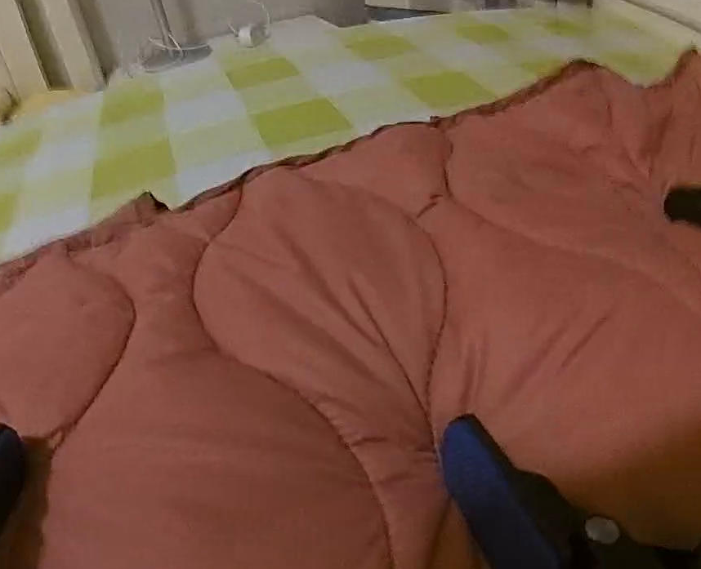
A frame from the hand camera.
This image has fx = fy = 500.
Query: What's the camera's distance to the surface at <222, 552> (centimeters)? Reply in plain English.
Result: That's 8.9 cm.
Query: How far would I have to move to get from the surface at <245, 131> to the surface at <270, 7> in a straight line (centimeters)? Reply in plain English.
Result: Close to 93.7 cm.
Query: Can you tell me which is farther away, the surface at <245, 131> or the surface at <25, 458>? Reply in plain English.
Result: I think the surface at <245, 131>.
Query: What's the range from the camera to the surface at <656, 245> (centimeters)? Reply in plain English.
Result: 16.4 cm from the camera.
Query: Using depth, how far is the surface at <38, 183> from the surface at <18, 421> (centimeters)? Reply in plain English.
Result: It comes to 27.9 cm.
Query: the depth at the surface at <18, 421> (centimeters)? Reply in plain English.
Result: I'd estimate 10.4 cm.
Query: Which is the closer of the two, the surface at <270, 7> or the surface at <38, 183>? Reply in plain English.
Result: The surface at <38, 183> is in front.
